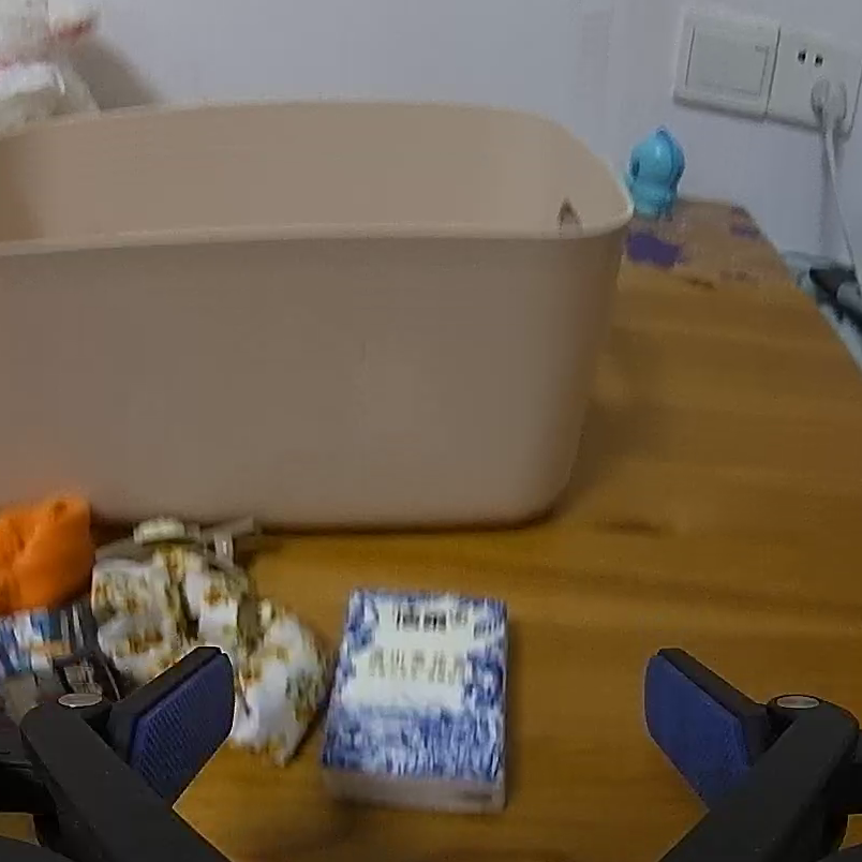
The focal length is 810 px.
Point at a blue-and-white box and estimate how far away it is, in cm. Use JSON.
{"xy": [417, 694], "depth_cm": 20.6}
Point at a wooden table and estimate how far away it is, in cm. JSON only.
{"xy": [725, 496], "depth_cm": 31.7}
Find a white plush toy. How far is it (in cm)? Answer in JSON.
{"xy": [11, 44], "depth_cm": 51.6}
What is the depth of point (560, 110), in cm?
63.9
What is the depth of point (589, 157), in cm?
30.3
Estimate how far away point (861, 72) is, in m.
0.579
